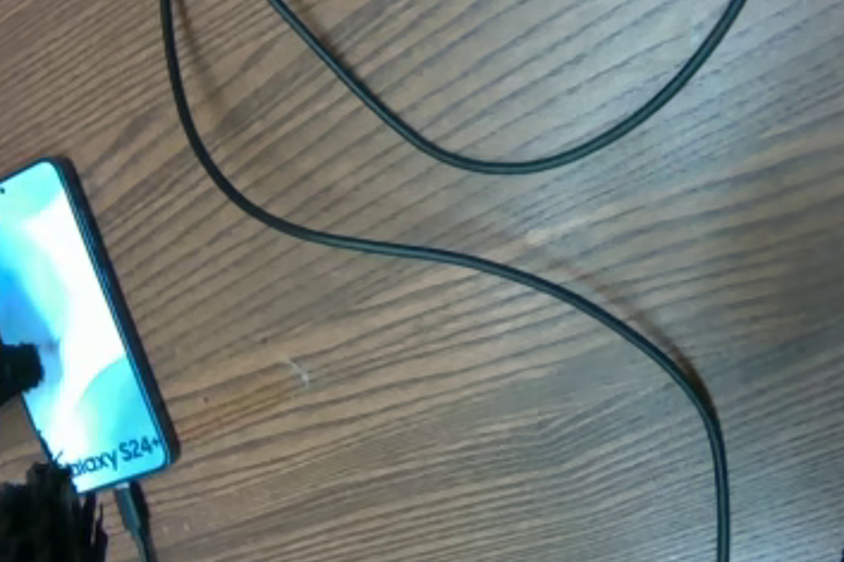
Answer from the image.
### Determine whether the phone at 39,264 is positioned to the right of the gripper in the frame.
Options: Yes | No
No

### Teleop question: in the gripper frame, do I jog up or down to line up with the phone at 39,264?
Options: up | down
down

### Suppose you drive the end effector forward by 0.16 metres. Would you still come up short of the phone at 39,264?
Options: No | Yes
Yes

